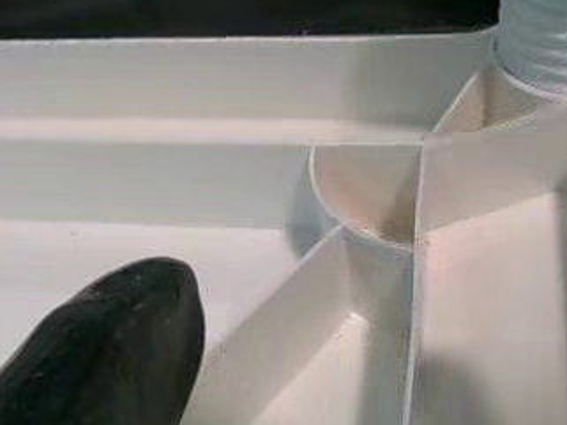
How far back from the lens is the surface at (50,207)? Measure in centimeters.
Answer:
Maybe 22.3 cm.
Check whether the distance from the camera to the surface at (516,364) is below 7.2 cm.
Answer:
no
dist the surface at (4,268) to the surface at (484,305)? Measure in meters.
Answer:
approx 0.137 m
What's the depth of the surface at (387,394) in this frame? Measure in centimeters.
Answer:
Somewhere near 17.0 cm.
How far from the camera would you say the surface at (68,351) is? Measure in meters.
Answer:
I'd say 0.073 m.
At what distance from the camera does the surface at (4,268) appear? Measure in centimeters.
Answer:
Somewhere near 21.6 cm.
